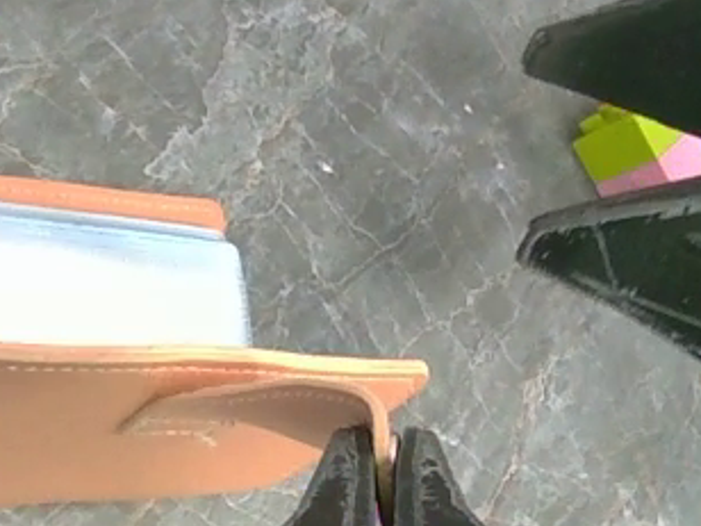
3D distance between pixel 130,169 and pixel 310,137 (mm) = 63
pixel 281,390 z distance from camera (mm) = 160
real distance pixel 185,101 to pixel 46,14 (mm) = 43
